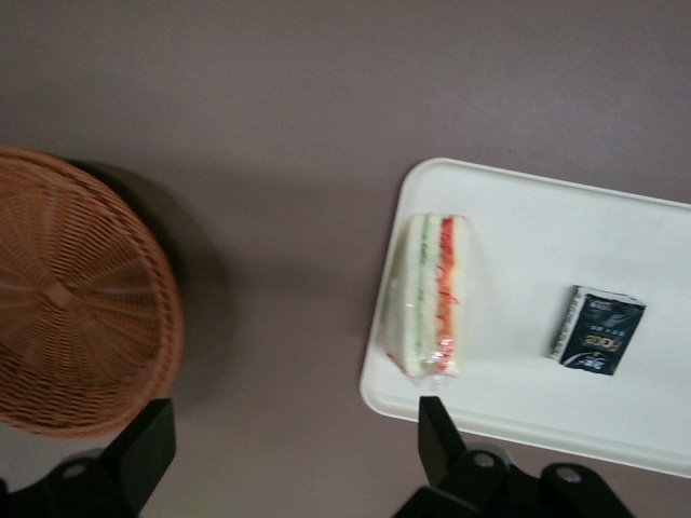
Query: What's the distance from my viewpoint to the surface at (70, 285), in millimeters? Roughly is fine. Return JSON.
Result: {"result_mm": 425}
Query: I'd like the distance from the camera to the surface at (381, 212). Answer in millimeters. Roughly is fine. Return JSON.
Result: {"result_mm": 390}
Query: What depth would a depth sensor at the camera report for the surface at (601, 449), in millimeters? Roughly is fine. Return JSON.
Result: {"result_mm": 435}
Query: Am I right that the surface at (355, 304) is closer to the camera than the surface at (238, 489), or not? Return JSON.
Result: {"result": true}
